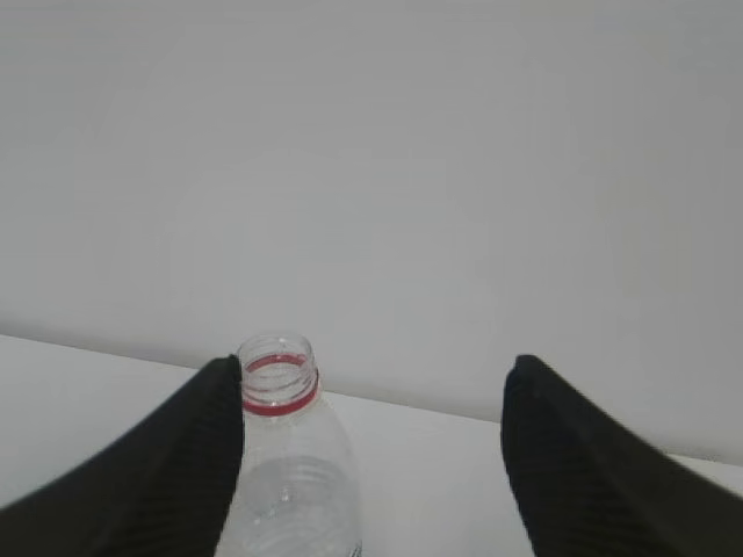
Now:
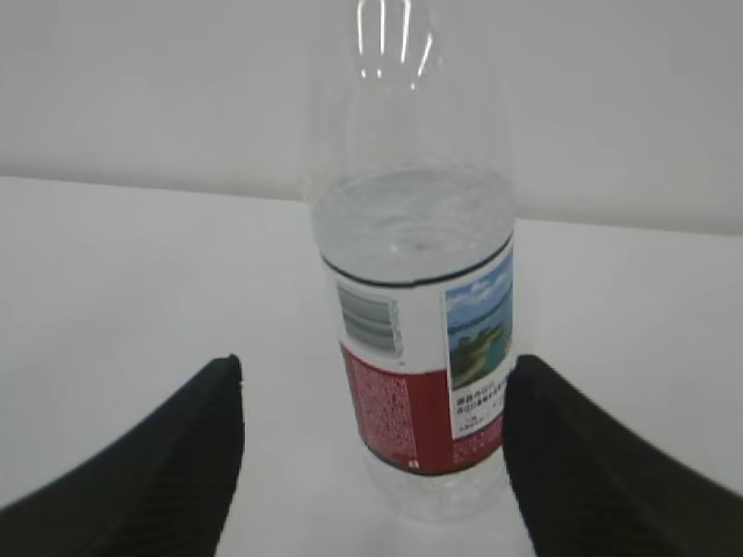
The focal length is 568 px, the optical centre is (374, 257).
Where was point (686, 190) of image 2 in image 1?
hidden
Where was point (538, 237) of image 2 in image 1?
[402, 427]
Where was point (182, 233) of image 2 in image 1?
[83, 408]
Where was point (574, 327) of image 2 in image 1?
[422, 530]
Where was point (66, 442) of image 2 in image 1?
out of view
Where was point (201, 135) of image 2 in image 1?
[108, 306]
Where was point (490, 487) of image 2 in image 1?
out of view
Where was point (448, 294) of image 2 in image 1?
out of view
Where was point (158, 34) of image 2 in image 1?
[77, 225]
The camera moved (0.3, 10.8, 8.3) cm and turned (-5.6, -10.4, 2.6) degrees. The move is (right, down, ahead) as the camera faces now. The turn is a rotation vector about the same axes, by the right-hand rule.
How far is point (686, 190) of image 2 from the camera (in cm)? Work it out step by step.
In image 1: hidden, so can't triangulate
Depth by eye ≈ 38.4 cm
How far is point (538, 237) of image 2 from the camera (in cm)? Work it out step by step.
In image 1: (402, 427)
Lens distortion: small
Without the rotation = (402, 427) rotated by (5.6, 10.4, -2.6) degrees = (512, 368)
Parallax in y = 368 − 237 = 131 px
Pixels from centre = 368 − 257 = 111 px
Depth = (focal length × move down − pixels from centre × move ahead) ÷ parallax = (568 × 10.8 − 111 × 8.3) ÷ 131 = (6134.4 − 921.3) ÷ 131 = 5213.1 ÷ 131 = 39.8 cm
